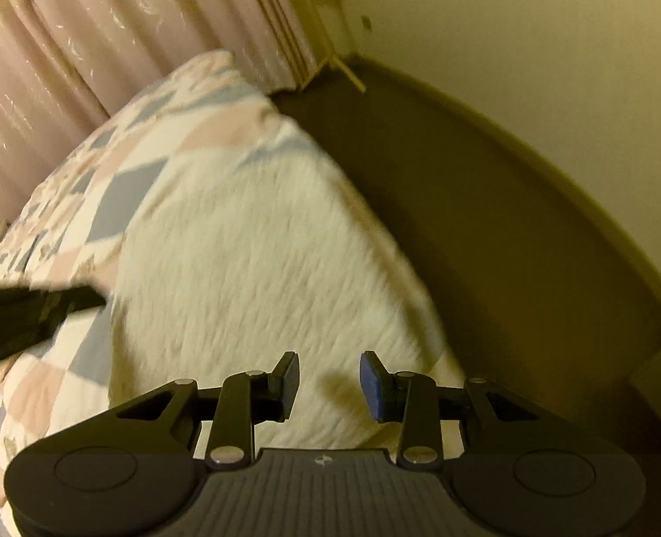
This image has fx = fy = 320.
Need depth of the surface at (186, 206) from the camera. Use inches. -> About 11.7 inches
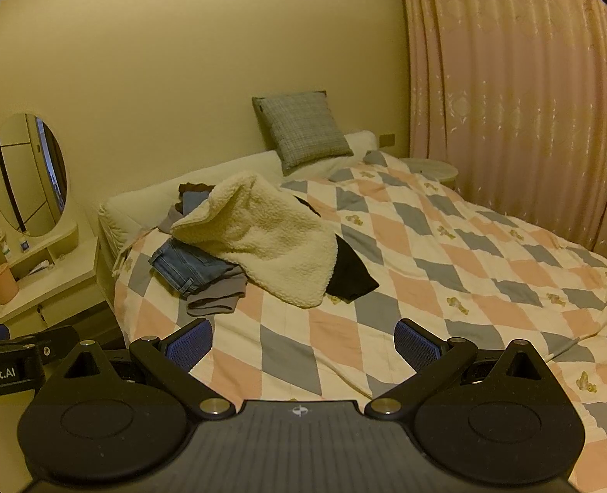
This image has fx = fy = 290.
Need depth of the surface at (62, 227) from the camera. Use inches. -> About 36.4 inches
